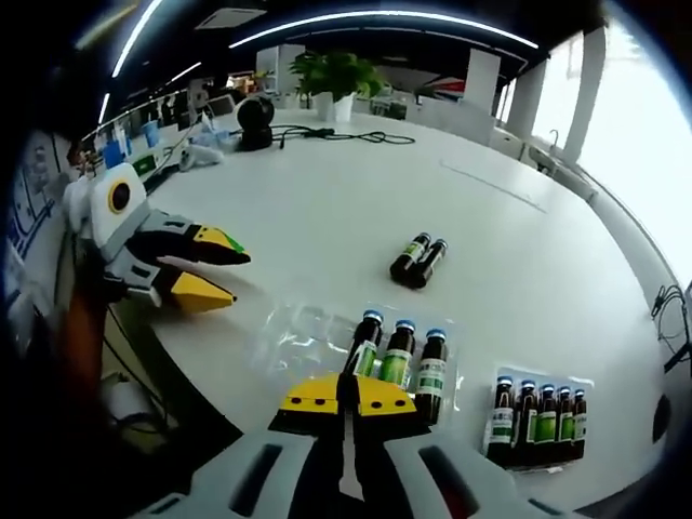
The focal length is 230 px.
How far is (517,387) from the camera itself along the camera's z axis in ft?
0.398

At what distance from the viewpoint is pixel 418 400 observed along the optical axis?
0.384 feet

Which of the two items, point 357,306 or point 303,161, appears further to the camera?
point 303,161

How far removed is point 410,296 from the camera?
0.198 m

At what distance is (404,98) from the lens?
3.102 metres

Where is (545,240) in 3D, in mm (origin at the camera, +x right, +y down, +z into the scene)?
(331, -44, 299)

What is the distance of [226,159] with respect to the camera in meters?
0.435

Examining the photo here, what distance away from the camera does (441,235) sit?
26.9 centimetres

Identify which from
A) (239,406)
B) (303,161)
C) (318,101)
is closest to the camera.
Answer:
(239,406)

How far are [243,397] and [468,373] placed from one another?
0.164 meters

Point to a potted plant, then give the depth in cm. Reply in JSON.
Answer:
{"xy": [336, 87], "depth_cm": 62.9}

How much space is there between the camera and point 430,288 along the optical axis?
8.10 inches

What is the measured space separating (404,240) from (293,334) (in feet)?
0.522

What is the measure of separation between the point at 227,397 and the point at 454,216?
13.29 inches

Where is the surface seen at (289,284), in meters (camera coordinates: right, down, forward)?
(-0.060, 0.017, 0.196)

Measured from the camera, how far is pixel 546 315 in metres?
0.188

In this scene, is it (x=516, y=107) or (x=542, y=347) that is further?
(x=516, y=107)

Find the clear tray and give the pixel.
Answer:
[292, 329]

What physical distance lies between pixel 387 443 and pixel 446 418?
96 mm
